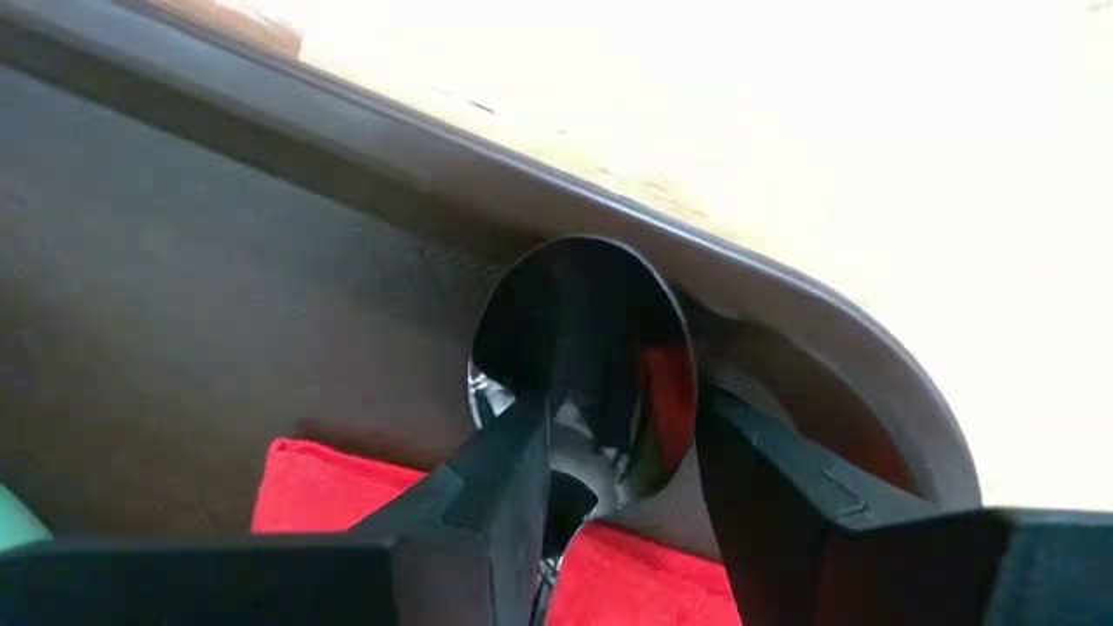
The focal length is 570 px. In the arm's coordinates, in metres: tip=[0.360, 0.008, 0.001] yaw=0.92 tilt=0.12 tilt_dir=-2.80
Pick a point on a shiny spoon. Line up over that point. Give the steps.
Shiny spoon: at (583, 355)
Where the gripper would land: (624, 413)
Offset right in the image ~ -0.008 m
Offset up in the image ~ 0.014 m
Image right, in the arm's axes = (cos(yaw), sin(yaw)) = (cos(0.92), sin(0.92)) = (0.606, 0.796)
Image up, in the arm's axes = (-sin(yaw), cos(yaw)) = (-0.796, 0.606)
Move = offset right * image right + offset up * image up = -0.008 * (0.606, 0.796) + 0.014 * (-0.796, 0.606) = (-0.016, 0.002) m
New position = tip + move = (0.360, 0.008) + (-0.016, 0.002) = (0.344, 0.010) m
Distance to move = sqrt((-0.016)**2 + 0.002**2) = 0.016 m
Lined up before the move (within 0.02 m)? 0.016 < 0.02, so yes
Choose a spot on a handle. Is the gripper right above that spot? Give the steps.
Handle: at (560, 456)
Where the gripper would land: (624, 413)
Offset right in the image ~ -0.011 m
Offset up in the image ~ -0.005 m
Image right, in the arm's axes = (cos(yaw), sin(yaw)) = (cos(0.92), sin(0.92)) = (0.606, 0.796)
Image up, in the arm's axes = (-sin(yaw), cos(yaw)) = (-0.796, 0.606)
Move = offset right * image right + offset up * image up = -0.011 * (0.606, 0.796) + (-0.005) * (-0.796, 0.606) = (-0.003, -0.012) m
New position = tip + move = (0.360, 0.008) + (-0.003, -0.012) = (0.357, -0.004) m
Distance to move = sqrt((-0.003)**2 + (-0.012)**2) = 0.012 m
Lined up (within 0.02 m)? 0.012 < 0.02, so yes
